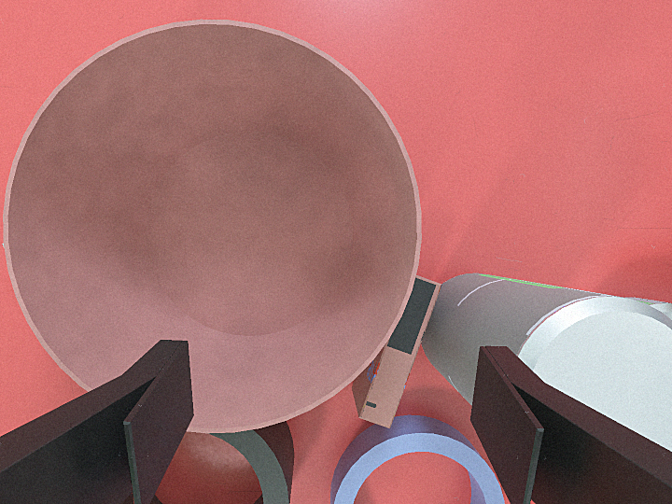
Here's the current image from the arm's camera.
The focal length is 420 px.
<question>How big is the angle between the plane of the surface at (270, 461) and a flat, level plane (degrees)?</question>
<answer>0</answer>
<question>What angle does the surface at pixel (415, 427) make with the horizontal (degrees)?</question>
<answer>90</answer>
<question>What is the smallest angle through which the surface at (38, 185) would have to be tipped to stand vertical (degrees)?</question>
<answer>3</answer>
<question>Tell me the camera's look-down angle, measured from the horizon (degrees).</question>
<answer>87</answer>
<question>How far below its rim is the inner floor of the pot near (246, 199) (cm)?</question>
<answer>8.1</answer>
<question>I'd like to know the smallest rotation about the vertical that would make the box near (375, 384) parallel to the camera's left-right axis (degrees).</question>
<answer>70</answer>
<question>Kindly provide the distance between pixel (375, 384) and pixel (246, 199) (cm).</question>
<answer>12.4</answer>
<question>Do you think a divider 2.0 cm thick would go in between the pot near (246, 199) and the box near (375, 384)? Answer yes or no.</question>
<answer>No.</answer>
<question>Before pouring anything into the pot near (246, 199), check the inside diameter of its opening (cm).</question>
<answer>15.5</answer>
